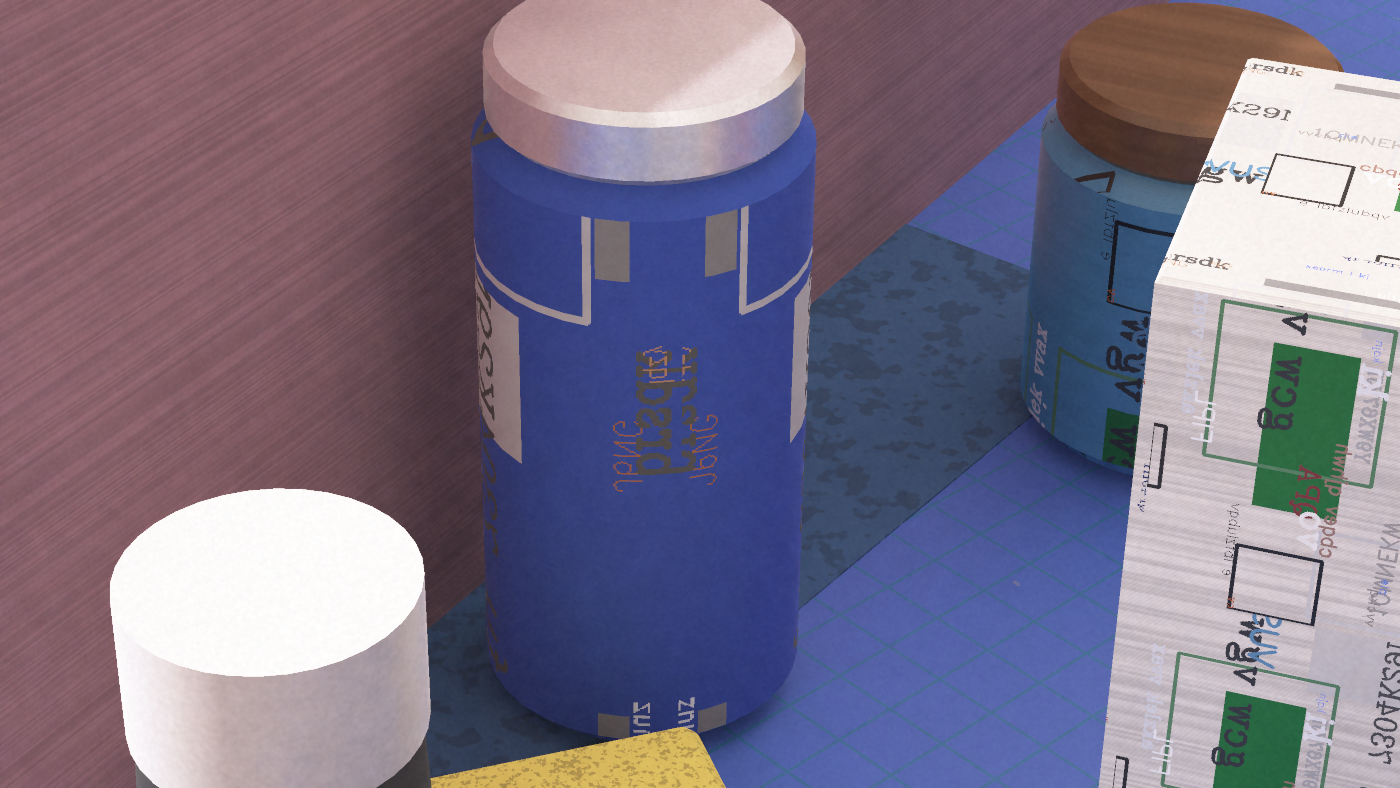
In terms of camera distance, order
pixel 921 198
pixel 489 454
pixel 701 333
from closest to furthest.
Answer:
1. pixel 701 333
2. pixel 489 454
3. pixel 921 198

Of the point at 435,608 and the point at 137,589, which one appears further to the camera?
the point at 435,608

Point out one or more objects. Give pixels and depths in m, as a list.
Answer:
- jar (643,356): 0.571 m

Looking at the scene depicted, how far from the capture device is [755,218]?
56.4cm

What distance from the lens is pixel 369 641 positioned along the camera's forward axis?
28.6cm

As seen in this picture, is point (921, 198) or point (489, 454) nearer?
point (489, 454)

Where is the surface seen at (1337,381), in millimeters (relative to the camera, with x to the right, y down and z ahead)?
(81, -2, 389)

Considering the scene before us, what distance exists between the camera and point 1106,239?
67.8cm

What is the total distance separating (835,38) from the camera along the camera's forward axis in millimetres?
740

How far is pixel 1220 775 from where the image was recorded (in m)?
0.428

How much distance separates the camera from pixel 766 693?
24.88 inches

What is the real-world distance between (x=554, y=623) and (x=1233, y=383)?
24.4cm

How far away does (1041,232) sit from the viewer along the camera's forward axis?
2.297 feet

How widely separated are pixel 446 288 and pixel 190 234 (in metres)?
0.088

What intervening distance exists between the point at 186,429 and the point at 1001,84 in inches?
13.24

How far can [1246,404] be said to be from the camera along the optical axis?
1.296 feet

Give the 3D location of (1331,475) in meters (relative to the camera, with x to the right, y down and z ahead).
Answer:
(0.082, 0.011, 0.396)

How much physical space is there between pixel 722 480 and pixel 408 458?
7.7cm
